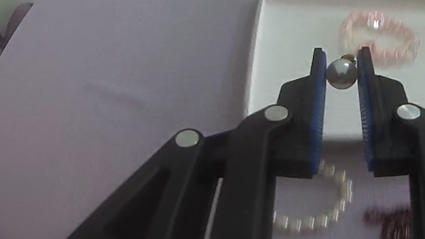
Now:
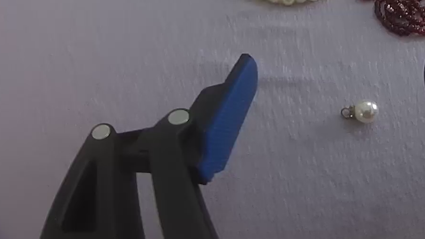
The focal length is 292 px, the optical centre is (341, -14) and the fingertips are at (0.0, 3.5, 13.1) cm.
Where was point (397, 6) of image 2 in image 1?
[403, 233]
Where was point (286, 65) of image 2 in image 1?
out of view
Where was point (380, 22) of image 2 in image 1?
out of view
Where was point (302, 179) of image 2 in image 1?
out of view
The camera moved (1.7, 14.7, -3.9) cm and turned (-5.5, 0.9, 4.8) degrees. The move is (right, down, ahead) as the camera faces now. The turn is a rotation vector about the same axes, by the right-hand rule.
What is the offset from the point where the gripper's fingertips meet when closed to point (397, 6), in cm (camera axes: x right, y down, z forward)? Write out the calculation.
In image 1: (403, 233)
Lens distortion: too large to triangulate
Depth by eye ~ 20.9 cm
Right of the camera = (x - centre x) * depth / focal length = (397 - 341) * 20.9 / 292 = 4.0 cm
Down from the camera = (y - centre y) * depth / focal length = (6 - (-14)) * 20.9 / 292 = 1.4 cm
Offset = (right, down, depth) - fingertips = (4.0, 1.4, 20.9) - (0.0, 3.5, 13.1) = (4.0, -2.1, 7.8) cm
Is that point where the fingertips would close? no
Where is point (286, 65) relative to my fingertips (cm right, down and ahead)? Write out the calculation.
In image 1: out of view, so can't triangulate
Depth by eye ~ 17.0 cm
Right of the camera ~ -3.3 cm
Down from the camera ~ 4.8 cm
Offset = (right, down, depth) - fingertips = (-3.3, 4.8, 17.0) - (0.0, 3.5, 13.1) = (-3.3, 1.3, 3.9) cm
Is that point where the fingertips would close? no
